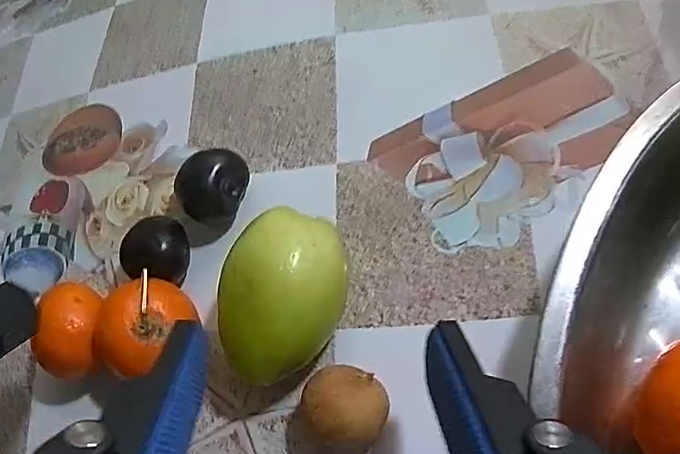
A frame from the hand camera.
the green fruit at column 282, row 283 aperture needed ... 3.6cm.
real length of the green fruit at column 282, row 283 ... 5.2cm.
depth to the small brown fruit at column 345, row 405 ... 13.6cm.
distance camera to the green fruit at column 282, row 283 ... 14.4cm.
